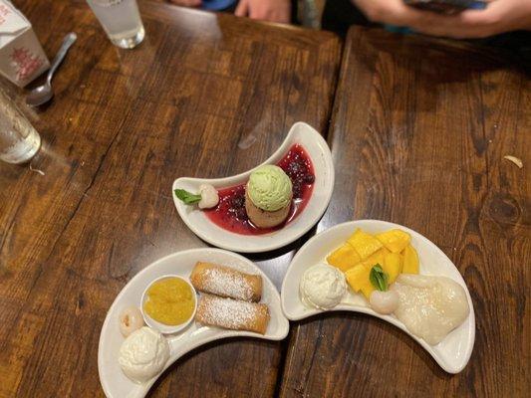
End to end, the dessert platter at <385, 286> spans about 216 mm.
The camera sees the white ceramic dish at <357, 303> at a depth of 740 mm.
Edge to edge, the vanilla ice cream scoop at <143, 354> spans 59 mm.
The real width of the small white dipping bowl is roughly 66 mm.
